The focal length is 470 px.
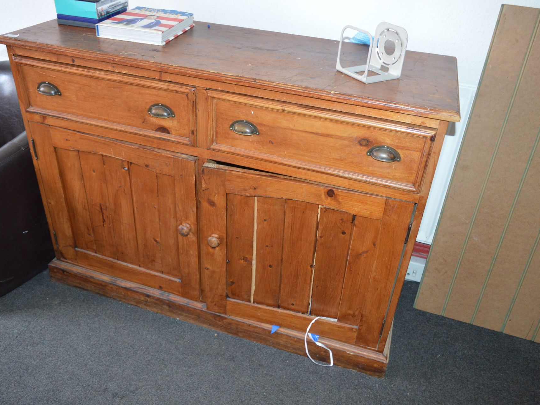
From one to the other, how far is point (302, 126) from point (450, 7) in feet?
2.20

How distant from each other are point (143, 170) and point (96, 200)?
0.86ft

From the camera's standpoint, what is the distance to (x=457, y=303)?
1.76m

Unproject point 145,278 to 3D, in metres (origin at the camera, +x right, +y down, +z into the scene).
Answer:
(-0.45, 0.27, 1.71)

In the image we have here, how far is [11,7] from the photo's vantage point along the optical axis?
196 cm

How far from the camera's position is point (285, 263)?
1467 millimetres

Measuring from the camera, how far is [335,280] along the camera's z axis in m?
1.45

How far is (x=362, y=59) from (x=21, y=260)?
142 cm

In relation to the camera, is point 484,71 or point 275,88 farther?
point 484,71

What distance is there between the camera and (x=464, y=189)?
1571 millimetres

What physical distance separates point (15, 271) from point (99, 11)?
39.3 inches

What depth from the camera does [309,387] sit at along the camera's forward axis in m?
1.52

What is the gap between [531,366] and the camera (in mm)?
1627

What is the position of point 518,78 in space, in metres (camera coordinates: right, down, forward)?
(0.72, -0.36, 1.38)

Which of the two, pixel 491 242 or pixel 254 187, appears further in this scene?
pixel 491 242

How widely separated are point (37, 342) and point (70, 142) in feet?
2.30

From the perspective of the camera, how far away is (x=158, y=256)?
164cm

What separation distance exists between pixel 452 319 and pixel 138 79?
4.60 feet

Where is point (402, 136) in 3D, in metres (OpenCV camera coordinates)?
(0.32, -0.16, 1.15)

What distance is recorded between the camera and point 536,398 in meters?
1.52
